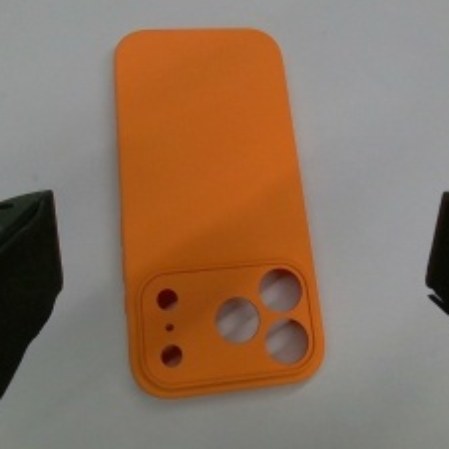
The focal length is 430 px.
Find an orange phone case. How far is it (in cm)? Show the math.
Position in the image: (216, 236)
Endpoints: (191, 29), (231, 389)
Size in the image = sqrt((231 - 191)**2 + (389 - 29)**2) = 362 px
Physical size ~ 15.1 cm
Depth = focal length * physical size / size in the image = 430 * 15.1 / 362 = 17.9 cm
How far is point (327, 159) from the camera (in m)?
0.198
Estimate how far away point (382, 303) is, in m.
0.185
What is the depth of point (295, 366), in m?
0.161
